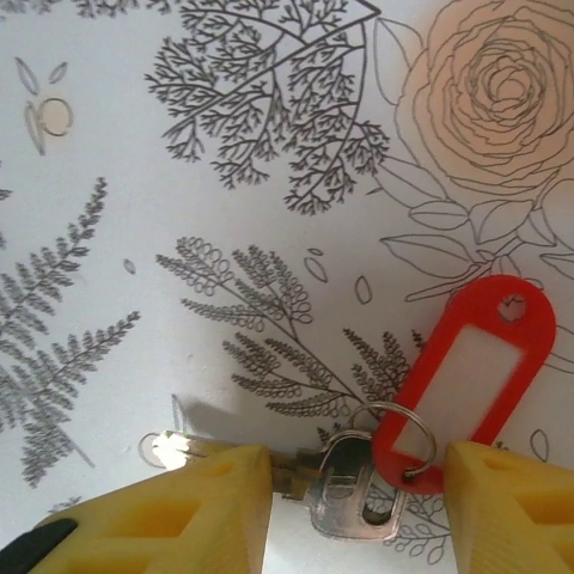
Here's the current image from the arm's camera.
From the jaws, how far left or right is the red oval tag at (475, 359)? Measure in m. 0.023 meters to the right.
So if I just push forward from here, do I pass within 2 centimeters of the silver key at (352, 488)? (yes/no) Yes.
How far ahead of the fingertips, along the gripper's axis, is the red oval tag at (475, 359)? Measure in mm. 8 millimeters.
